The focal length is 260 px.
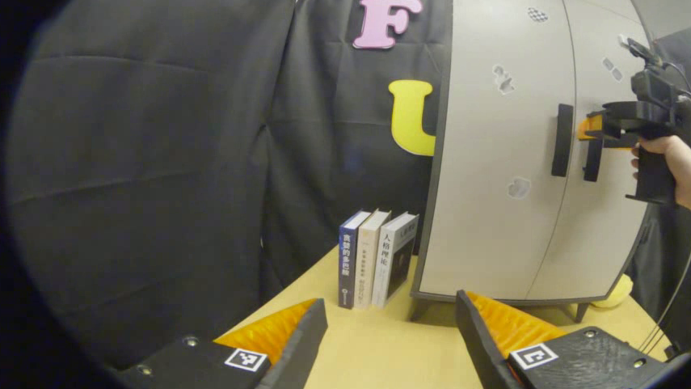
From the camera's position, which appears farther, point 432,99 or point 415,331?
point 432,99

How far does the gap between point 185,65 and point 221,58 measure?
153 millimetres

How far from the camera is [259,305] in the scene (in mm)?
1034

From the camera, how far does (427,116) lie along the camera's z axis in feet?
2.70

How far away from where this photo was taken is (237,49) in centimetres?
75.9

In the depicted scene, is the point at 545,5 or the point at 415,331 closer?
the point at 545,5

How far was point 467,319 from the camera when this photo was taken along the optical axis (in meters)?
0.12

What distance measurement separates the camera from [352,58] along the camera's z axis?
0.90m

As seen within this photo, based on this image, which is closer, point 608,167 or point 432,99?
point 608,167

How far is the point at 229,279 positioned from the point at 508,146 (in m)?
1.03

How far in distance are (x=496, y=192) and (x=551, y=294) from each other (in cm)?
34.8

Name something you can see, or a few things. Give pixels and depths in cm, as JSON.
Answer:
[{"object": "beige shoe cabinet", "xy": [510, 144], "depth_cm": 39.5}, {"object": "light wooden tabletop", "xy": [389, 362], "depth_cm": 42.7}]

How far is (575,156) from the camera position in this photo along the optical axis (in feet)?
1.12

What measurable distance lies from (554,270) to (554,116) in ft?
1.25

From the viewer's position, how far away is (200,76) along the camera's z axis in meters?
0.68

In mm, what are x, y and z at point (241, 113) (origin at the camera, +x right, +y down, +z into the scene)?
(-399, -326, 866)

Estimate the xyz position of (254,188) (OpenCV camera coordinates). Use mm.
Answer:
(-361, -23, 985)

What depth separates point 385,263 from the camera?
59.6 centimetres
